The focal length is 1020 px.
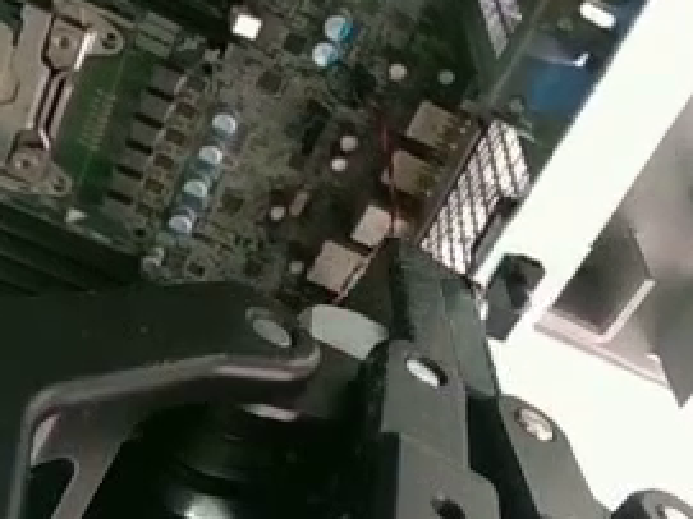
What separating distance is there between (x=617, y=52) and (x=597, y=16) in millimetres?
37

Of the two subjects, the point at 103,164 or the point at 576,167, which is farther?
the point at 103,164

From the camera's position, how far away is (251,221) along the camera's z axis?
36.6 centimetres

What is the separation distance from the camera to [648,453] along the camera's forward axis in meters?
0.431

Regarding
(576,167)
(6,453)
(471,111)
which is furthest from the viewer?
(471,111)

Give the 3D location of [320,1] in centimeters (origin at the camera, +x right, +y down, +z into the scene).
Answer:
(-0.8, -8.2, 33.1)

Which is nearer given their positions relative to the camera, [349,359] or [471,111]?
[349,359]

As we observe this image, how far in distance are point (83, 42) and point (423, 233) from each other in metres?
0.127

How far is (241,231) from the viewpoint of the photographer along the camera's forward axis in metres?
0.368

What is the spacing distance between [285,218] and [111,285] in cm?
7.1

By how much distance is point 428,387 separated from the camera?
0.123m

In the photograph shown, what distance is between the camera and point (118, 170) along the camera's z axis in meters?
0.353

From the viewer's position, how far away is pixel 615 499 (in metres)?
0.442

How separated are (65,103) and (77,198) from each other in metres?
0.036

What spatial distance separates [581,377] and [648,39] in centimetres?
25.2

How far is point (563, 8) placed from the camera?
0.723ft

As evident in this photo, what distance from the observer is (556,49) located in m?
0.223

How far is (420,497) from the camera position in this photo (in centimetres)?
9.4

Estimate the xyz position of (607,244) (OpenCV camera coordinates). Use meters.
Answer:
(0.095, -0.005, 0.372)

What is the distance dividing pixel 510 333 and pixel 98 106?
0.193 meters

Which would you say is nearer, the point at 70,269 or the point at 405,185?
the point at 405,185

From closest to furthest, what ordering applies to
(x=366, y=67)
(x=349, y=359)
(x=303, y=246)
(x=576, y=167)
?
(x=349, y=359), (x=576, y=167), (x=366, y=67), (x=303, y=246)

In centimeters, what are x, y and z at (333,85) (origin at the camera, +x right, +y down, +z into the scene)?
(-0.4, -5.7, 34.3)
